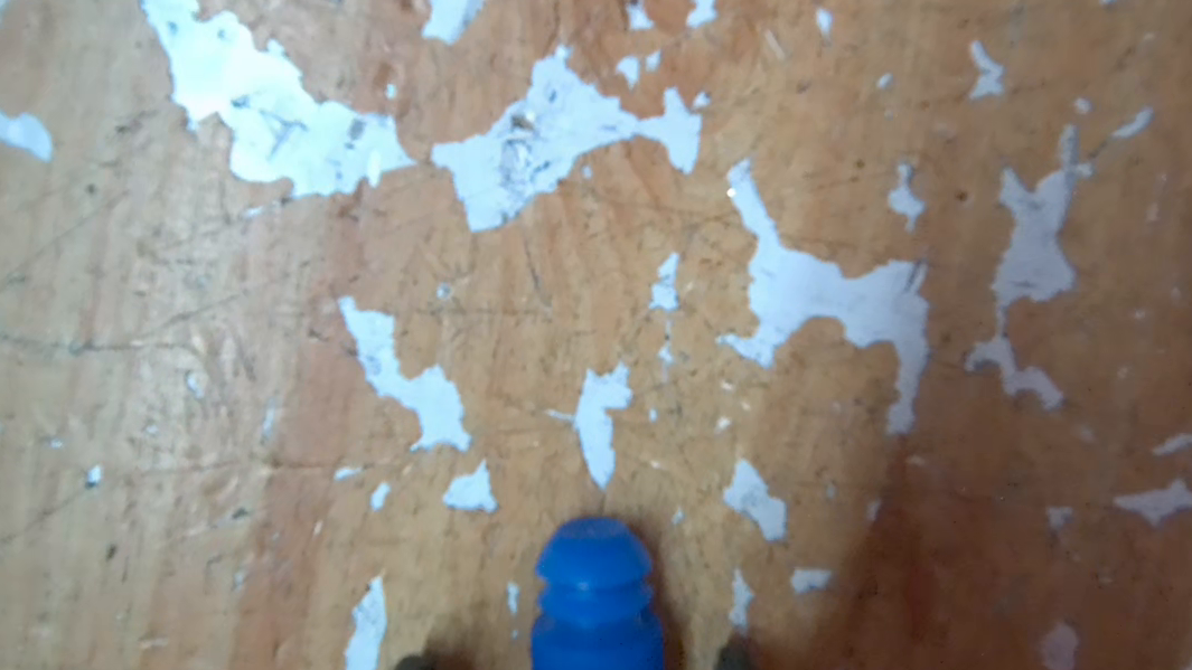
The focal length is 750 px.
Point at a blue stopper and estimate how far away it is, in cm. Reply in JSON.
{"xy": [598, 643], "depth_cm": 8.5}
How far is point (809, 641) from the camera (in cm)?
9.9
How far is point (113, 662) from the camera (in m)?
0.10
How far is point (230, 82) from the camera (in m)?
0.09
